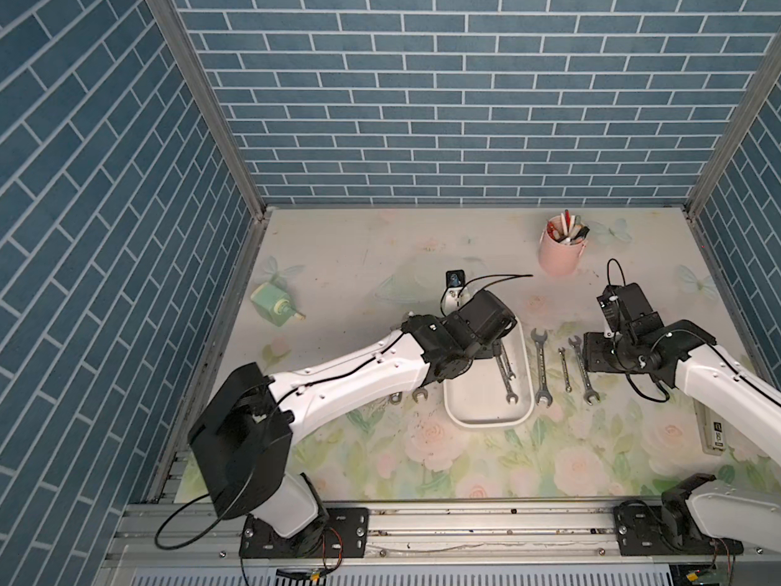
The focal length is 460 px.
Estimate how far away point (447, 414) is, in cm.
81.7
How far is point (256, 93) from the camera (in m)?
1.012
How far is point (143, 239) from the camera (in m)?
0.819
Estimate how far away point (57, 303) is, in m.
0.638
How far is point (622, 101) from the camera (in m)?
1.029
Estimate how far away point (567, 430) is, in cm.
86.2
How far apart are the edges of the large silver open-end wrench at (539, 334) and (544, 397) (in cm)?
13.3
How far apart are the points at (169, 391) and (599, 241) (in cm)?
100.9
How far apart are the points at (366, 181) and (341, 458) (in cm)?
67.9
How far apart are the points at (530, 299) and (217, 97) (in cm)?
83.2
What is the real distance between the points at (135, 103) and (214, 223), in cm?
32.4
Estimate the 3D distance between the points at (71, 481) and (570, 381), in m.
0.828
